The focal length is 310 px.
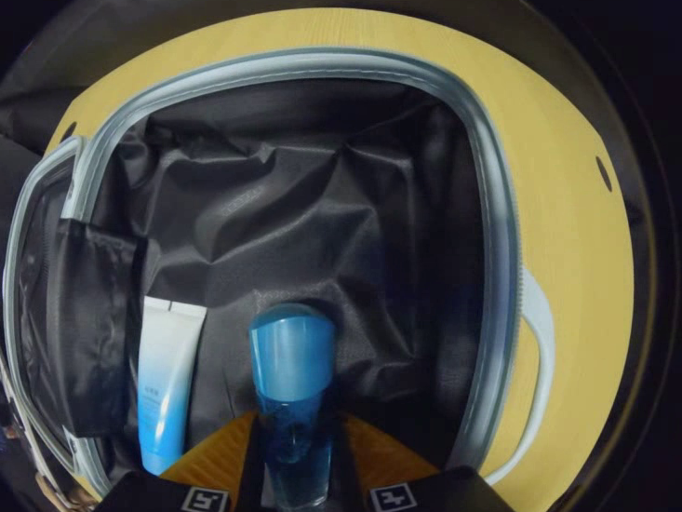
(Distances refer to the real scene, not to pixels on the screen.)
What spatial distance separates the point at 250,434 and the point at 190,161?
20.3 centimetres

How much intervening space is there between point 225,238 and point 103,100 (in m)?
0.299

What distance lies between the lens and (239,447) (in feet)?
0.293

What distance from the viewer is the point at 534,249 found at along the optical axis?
0.561 feet

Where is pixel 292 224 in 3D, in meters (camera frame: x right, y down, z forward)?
(-0.029, -0.021, 0.175)

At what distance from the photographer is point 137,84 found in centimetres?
21.2

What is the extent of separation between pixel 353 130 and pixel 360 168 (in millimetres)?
28

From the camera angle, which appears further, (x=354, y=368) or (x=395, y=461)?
(x=354, y=368)

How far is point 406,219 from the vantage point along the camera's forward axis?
0.546ft

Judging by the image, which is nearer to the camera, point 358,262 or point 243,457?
point 243,457

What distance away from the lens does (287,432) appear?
0.355ft

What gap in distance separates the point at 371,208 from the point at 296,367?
109mm

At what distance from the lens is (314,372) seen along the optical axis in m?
0.115

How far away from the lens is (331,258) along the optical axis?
0.171 metres

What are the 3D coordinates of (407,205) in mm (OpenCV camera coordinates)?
(39, -34, 167)

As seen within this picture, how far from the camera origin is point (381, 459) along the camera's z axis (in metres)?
0.084

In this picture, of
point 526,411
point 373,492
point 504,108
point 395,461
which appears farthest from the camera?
point 504,108

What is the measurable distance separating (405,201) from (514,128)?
13.7 cm

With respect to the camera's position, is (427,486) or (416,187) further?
(416,187)

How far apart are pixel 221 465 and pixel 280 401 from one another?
0.042 meters

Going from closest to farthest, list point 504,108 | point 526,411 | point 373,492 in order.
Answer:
point 373,492 → point 526,411 → point 504,108

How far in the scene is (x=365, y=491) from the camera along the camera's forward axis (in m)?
0.062

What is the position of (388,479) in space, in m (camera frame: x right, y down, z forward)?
(0.020, 0.081, 0.069)
